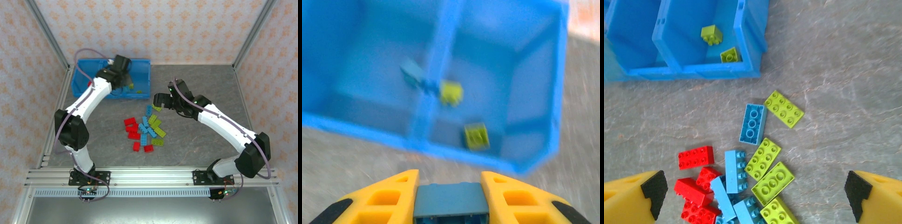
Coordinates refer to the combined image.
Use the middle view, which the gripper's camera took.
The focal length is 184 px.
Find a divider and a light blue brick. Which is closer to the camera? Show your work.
Divider: at (437, 56), depth ≈ 19.6 cm
Light blue brick: at (451, 200), depth ≈ 7.1 cm
Depths: 7.1 < 19.6
Answer: light blue brick
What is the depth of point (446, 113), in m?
0.30
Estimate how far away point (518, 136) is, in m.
0.27
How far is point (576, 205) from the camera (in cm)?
31.2
